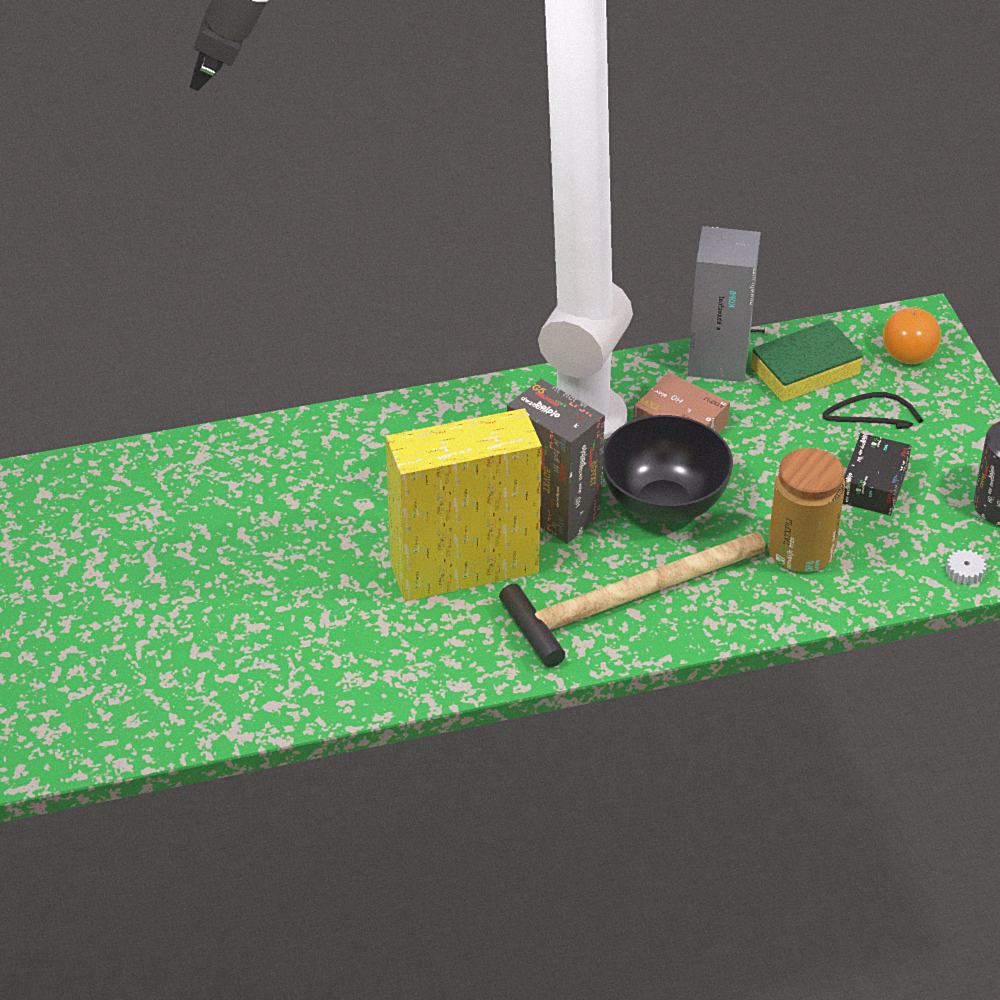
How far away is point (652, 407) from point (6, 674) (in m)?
0.819

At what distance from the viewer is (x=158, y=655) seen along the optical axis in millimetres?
2781

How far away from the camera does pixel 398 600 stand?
284.1 centimetres

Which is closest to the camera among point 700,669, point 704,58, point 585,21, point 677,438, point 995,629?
point 585,21

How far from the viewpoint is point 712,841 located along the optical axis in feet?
11.845

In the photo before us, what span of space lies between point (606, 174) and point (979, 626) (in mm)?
1418

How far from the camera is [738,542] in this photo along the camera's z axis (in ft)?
9.425

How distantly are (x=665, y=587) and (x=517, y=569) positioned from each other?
168 millimetres

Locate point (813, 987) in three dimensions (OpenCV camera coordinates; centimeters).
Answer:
(42.5, 66.0, 343.5)

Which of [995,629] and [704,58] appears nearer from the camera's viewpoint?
[995,629]

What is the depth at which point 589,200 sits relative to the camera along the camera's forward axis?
9.066 ft

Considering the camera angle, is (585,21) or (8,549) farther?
(8,549)

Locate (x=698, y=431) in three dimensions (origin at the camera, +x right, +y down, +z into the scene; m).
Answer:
(0.232, -0.080, 2.960)

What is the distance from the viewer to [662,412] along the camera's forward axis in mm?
3010

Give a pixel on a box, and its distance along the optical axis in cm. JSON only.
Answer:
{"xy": [464, 503], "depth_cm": 275.8}

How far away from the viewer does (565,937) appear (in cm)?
349.1

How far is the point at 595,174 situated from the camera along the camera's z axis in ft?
9.001

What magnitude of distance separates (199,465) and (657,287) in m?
1.649
